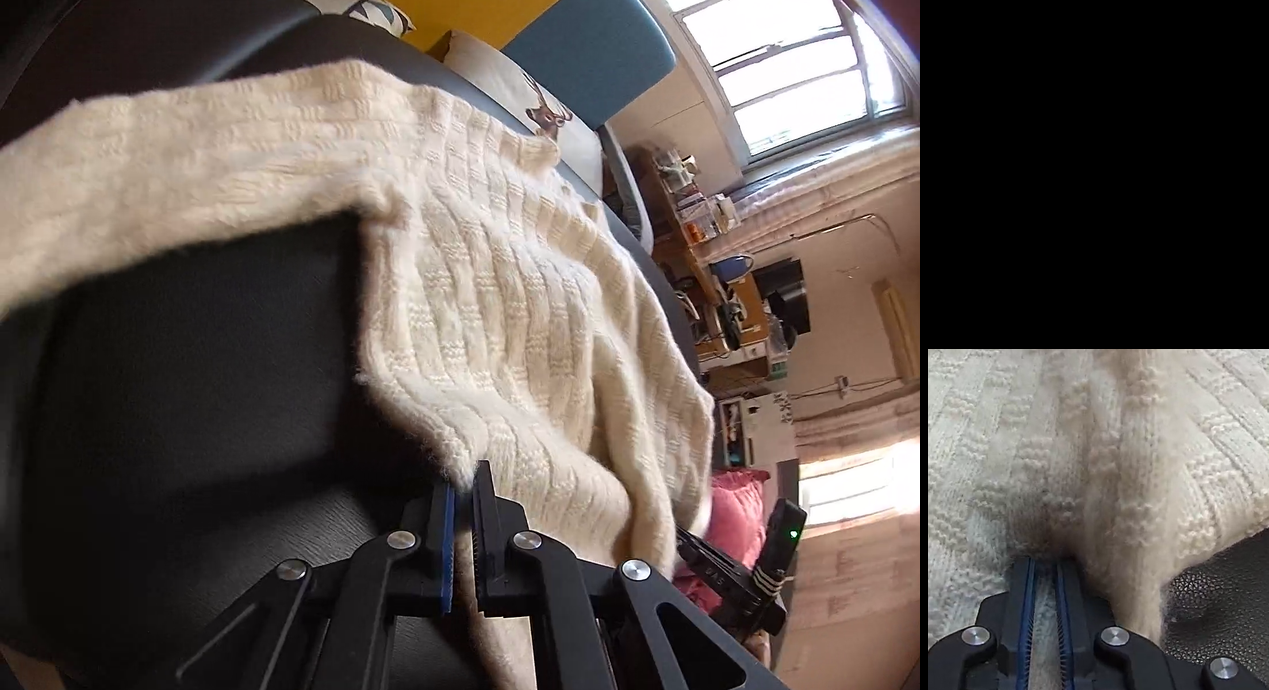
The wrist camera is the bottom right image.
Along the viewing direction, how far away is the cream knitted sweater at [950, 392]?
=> The distance between the lens and the cream knitted sweater at [950, 392] is 13.3 centimeters.
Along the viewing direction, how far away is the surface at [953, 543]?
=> The distance between the lens and the surface at [953, 543] is 11.8 centimeters.
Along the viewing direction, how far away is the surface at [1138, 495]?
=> The distance between the lens and the surface at [1138, 495] is 9.5 centimeters.
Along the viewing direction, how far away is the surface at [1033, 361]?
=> The distance between the lens and the surface at [1033, 361] is 13.6 centimeters.
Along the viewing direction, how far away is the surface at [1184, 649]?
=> The distance between the lens and the surface at [1184, 649] is 14.6 centimeters.
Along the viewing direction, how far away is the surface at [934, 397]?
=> The distance between the lens and the surface at [934, 397] is 13.2 centimeters.
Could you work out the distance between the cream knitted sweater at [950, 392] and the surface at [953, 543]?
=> The actual distance between the cream knitted sweater at [950, 392] and the surface at [953, 543] is close to 6.6 centimeters.
